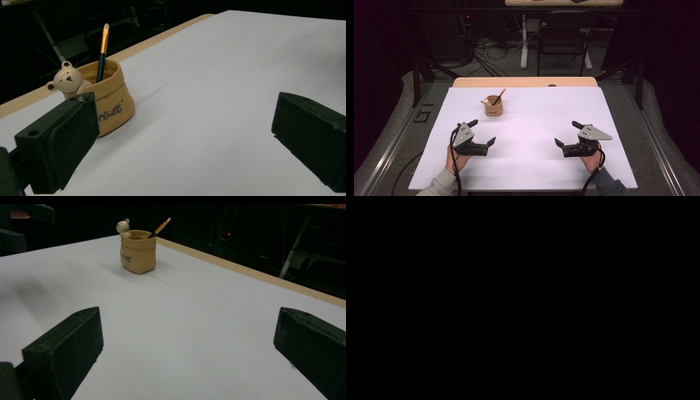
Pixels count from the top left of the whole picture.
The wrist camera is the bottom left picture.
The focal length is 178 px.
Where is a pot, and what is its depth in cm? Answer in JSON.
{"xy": [138, 251], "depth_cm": 36.6}
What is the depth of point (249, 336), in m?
0.25
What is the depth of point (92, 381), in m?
0.19
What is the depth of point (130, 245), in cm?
36.0
